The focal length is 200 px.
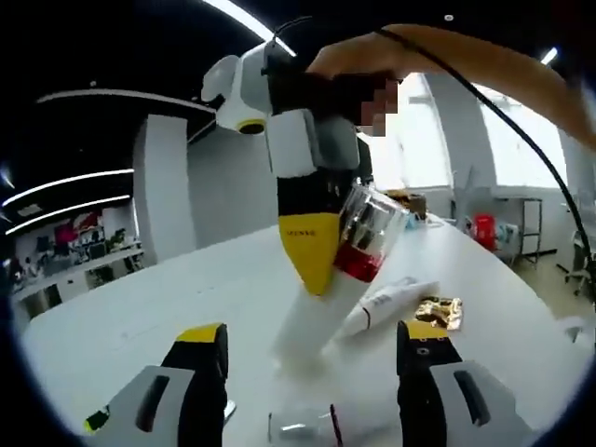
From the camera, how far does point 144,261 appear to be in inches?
82.18

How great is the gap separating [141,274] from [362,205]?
837 millimetres

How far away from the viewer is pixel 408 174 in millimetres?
1970

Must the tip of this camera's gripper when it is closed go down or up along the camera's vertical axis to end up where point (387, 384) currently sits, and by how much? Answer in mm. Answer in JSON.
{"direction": "down", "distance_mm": 72}

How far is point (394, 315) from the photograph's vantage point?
0.21 m

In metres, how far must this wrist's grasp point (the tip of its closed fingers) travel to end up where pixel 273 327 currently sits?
0.14

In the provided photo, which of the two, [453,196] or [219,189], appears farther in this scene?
[219,189]

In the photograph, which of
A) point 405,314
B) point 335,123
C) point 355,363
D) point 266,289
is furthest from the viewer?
point 266,289

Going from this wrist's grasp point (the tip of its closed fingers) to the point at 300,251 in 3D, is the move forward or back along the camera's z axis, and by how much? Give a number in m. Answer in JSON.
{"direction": "back", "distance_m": 0.024}

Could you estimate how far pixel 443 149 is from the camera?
1.70 metres

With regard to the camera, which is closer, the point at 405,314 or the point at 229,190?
the point at 405,314

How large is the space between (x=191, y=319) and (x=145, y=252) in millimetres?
2716

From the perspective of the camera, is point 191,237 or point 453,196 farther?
point 191,237

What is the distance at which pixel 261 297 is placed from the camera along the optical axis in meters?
0.33

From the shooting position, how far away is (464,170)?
1.61 metres

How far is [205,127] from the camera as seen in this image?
2809mm

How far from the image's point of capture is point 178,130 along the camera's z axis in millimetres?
2120

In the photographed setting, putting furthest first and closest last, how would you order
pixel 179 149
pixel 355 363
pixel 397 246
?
pixel 179 149
pixel 397 246
pixel 355 363

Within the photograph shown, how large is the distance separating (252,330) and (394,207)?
22.3 centimetres

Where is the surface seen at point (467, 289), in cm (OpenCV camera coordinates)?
(24.0, 8.2, 21.5)

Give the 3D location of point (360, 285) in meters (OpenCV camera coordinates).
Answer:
(0.031, 0.030, 0.111)

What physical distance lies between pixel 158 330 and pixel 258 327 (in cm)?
17.2

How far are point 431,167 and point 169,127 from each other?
11.336 feet

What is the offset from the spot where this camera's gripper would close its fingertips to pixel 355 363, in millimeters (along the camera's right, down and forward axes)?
(47, 69, 27)

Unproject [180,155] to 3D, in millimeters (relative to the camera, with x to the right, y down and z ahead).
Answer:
(-1811, -1116, 2219)

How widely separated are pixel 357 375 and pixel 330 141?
0.18 metres

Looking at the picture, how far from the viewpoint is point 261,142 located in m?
2.54
